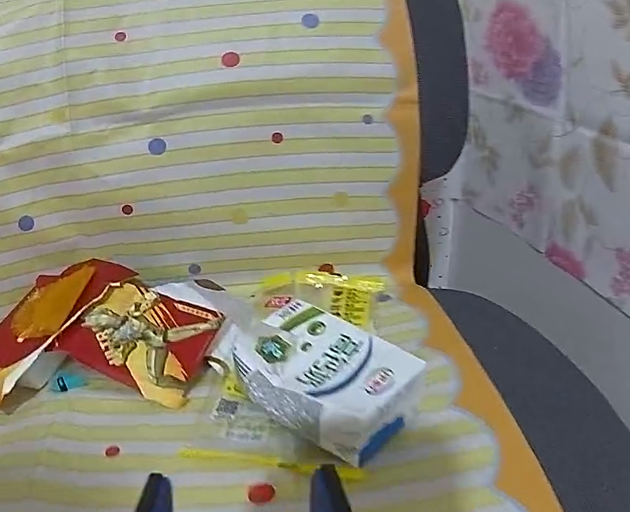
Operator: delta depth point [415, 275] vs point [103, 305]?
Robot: 13.1 cm
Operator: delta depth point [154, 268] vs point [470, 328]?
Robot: 6.2 cm
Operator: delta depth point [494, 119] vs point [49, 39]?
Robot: 30.5 cm
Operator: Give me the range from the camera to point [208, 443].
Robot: 27.4 cm
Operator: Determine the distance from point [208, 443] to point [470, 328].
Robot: 21.9 cm
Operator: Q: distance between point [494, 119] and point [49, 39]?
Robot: 56.5 cm
